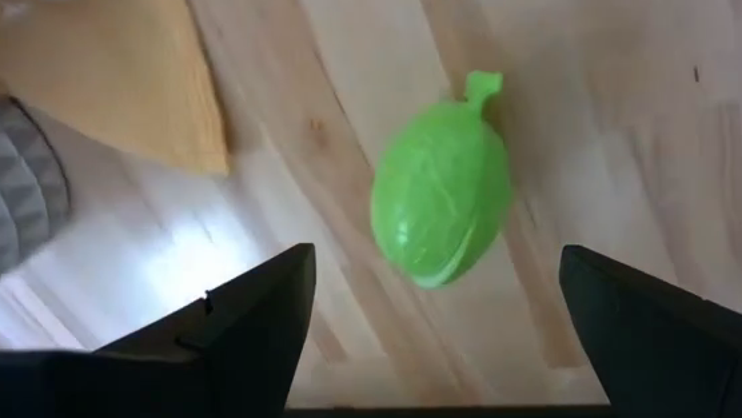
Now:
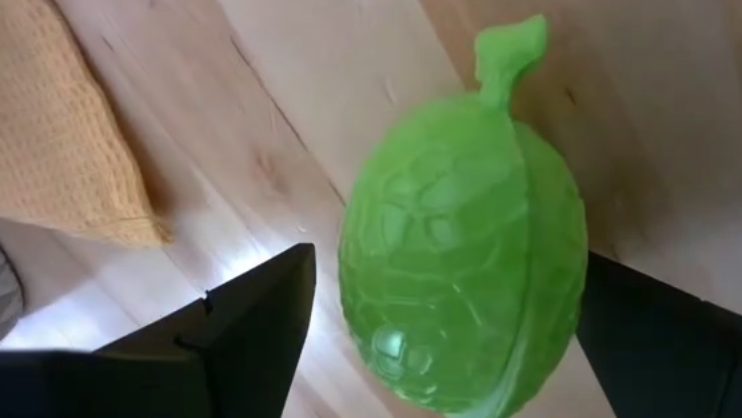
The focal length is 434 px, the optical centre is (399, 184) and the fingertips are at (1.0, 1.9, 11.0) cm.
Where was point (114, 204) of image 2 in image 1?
[199, 142]
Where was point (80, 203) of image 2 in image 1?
[173, 138]
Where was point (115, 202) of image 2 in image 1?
[201, 141]
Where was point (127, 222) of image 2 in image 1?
[207, 155]
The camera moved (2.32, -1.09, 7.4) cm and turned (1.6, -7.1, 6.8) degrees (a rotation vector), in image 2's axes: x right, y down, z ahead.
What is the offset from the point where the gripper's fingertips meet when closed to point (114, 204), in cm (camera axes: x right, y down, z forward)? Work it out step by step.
In image 1: (199, 142)
Lens distortion: small
With the camera's turn undone = (199, 142) rotated by (-1.6, 7.1, -6.8) degrees = (258, 176)
Parallax in x = 258 − 114 = 144 px
Pixels from centre = 258 − 399 = -141 px
Depth = (focal length × move right − pixels from centre × move ahead) / parallax = (434 × 2.32 − (-141) × 7.4) / 144 = (1006.88 − (-1043.4)) / 144 = 2050.28 / 144 = 14.2 cm
Right of the camera ≈ -9.5 cm
Down from the camera ≈ 0.7 cm
From the fingertips = (right, down, depth) − fingertips = (-9.5, 0.7, 14.2) − (1.0, 1.9, 11.0) = (-10.5, -1.2, 3.2) cm
Would closing now pinch that exact spot? no
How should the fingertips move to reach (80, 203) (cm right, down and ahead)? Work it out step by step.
In image 1: (173, 138)
Lens distortion: small
With the camera's turn undone = (173, 138) rotated by (-1.6, 7.1, -6.8) degrees = (235, 175)
Parallax in x = 235 − 80 = 155 px
Pixels from centre = 235 − 399 = -164 px
Depth = (focal length × move right − pixels from centre × move ahead) / parallax = (434 × 2.32 − (-164) × 7.4) / 155 = (1006.88 − (-1213.6)) / 155 = 2220.48 / 155 = 14.3 cm
Right of the camera ≈ -10.7 cm
Down from the camera ≈ 0.6 cm
From the fingertips = (right, down, depth) − fingertips = (-10.7, 0.6, 14.3) − (1.0, 1.9, 11.0) = (-11.7, -1.3, 3.3) cm
Would closing now pinch that exact spot? no
